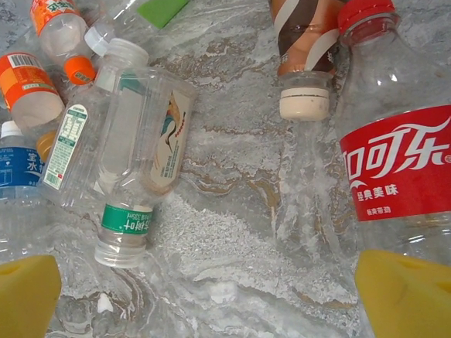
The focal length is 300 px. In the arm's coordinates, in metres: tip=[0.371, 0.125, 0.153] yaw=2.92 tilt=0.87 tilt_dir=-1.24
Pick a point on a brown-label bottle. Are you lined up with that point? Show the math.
Brown-label bottle: pixel (308, 21)
Going straight down, the gripper lands at: (314, 247)
Offset right in the picture: about 0.023 m
Offset up in the picture: about 0.138 m
Picture right, in the arm's axes = (cos(yaw), sin(yaw)) = (cos(2.92), sin(2.92)) = (-0.976, 0.220)
Picture up, in the arm's axes = (-sin(yaw), cos(yaw)) = (-0.220, -0.976)
Move = offset right * picture right + offset up * picture up = 0.023 * (-0.976, 0.220) + 0.138 * (-0.220, -0.976) = (-0.053, -0.130) m
New position = tip + move = (0.371, 0.125) + (-0.053, -0.130) = (0.318, -0.005) m
Length of the move = sqrt((-0.053)^2 + (-0.130)^2) = 0.140 m
Lined up (within 0.02 m)? 0.140 >= 0.02, so no
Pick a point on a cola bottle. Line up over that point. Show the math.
Cola bottle: pixel (401, 160)
Going straight down, the gripper lands at: (314, 247)
Offset right in the picture: about 0.057 m
Offset up in the picture: about 0.041 m
Picture right, in the arm's axes = (cos(yaw), sin(yaw)) = (cos(2.92), sin(2.92)) = (-0.976, 0.220)
Picture up, in the arm's axes = (-sin(yaw), cos(yaw)) = (-0.220, -0.976)
Move = offset right * picture right + offset up * picture up = 0.057 * (-0.976, 0.220) + 0.041 * (-0.220, -0.976) = (-0.065, -0.027) m
New position = tip + move = (0.371, 0.125) + (-0.065, -0.027) = (0.306, 0.098) m
Length of the move = sqrt((-0.065)^2 + (-0.027)^2) = 0.070 m
Already lined up (within 0.02 m)? 0.070 >= 0.02, so no
